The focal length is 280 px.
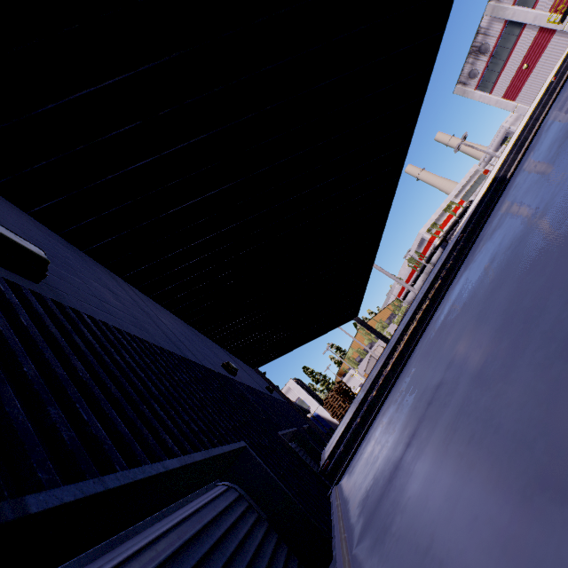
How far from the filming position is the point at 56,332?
1689 millimetres

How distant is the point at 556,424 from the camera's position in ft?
1.61

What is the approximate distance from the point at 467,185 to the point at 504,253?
74.8 m

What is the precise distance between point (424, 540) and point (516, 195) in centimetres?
248

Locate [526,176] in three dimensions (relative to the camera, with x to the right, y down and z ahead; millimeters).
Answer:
(1961, -871, 2295)

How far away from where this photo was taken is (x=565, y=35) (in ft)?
88.9

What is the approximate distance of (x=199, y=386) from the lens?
10.7 feet

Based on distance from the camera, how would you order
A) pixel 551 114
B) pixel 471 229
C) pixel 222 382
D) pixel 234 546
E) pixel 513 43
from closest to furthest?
1. pixel 234 546
2. pixel 551 114
3. pixel 222 382
4. pixel 471 229
5. pixel 513 43

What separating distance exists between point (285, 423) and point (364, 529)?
5942mm

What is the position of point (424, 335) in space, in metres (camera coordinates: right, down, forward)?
(1.22, 0.45, 2.46)

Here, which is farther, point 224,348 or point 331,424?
point 331,424

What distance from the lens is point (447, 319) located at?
1.92m

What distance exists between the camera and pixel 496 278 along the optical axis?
1381 mm

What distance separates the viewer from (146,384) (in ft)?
6.88

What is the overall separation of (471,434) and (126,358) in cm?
227

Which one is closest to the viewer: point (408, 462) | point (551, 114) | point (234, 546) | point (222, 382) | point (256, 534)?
point (408, 462)

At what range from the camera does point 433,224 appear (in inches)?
2317

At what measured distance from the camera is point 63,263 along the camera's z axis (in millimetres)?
3135

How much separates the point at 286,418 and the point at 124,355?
6.36 m

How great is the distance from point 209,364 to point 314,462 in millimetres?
3767

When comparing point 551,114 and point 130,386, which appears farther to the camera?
point 551,114

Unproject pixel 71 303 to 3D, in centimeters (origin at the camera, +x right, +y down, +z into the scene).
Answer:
(-170, 16, 228)

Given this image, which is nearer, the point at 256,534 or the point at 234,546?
the point at 234,546
